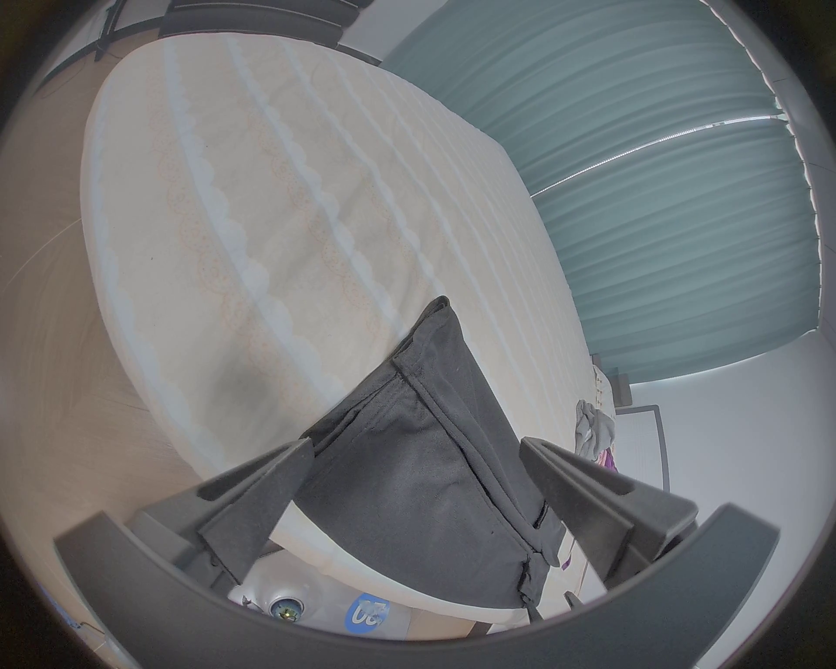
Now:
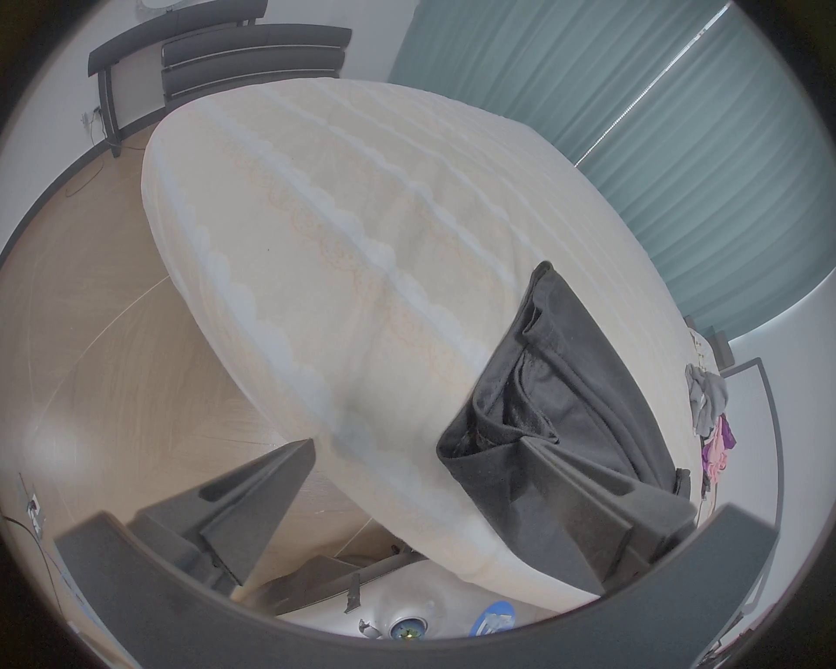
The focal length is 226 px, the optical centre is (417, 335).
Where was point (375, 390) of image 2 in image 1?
[226, 412]
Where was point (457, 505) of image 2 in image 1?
[294, 515]
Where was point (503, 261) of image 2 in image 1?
[391, 293]
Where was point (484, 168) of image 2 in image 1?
[418, 185]
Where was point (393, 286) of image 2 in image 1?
[259, 313]
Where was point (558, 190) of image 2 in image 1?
[496, 219]
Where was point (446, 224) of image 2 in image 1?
[341, 247]
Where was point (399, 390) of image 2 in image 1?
[247, 415]
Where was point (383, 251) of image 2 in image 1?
[259, 274]
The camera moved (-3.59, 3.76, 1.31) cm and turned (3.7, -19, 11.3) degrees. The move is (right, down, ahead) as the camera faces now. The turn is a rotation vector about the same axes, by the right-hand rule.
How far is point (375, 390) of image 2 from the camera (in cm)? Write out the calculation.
Same point in image 1: (226, 412)
Lens distortion: too large to triangulate
Estimated depth ≈ 10.4 cm
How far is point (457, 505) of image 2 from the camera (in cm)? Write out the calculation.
Same point in image 1: (294, 515)
Lens distortion: too large to triangulate
Estimated depth ≈ 9.9 cm
